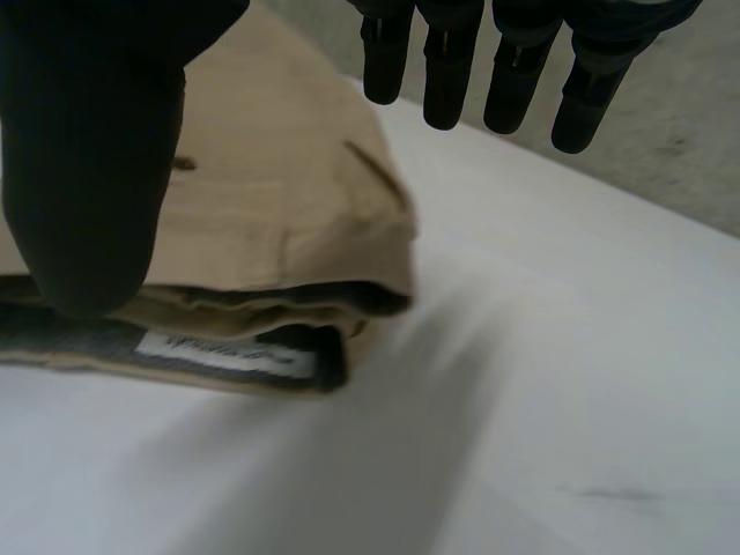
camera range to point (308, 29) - 74 cm
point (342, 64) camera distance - 74 cm
